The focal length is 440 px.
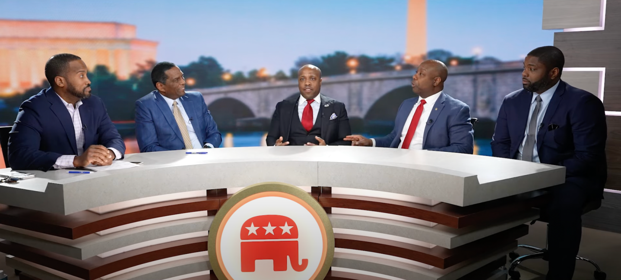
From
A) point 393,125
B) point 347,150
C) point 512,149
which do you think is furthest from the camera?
point 393,125

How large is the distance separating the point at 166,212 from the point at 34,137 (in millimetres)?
1032

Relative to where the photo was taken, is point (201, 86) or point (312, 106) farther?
point (201, 86)

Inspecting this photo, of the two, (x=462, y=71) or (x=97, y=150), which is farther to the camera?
(x=462, y=71)

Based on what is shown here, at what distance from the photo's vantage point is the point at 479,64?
21.7 ft

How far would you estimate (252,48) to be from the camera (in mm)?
6637

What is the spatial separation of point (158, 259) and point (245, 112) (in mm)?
4994

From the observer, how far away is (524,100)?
304 centimetres

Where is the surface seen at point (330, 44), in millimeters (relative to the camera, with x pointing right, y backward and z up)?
(297, -6648, 1438)

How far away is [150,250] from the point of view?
1.93 metres

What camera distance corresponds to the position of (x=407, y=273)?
1.93m

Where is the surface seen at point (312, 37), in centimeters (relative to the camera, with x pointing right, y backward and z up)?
(3, -664, 155)

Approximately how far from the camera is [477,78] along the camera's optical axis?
6.68m

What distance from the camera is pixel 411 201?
78.8 inches

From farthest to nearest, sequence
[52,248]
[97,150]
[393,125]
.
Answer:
[393,125]
[97,150]
[52,248]

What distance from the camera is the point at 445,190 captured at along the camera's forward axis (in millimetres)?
1768

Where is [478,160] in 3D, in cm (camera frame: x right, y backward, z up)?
(88, -230, -11)

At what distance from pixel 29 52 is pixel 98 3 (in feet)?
3.60

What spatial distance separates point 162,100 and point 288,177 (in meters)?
1.89

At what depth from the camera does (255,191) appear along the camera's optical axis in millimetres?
1918

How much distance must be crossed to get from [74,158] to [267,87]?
485cm

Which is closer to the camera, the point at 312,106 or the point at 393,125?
the point at 312,106

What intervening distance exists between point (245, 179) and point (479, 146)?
18.5ft
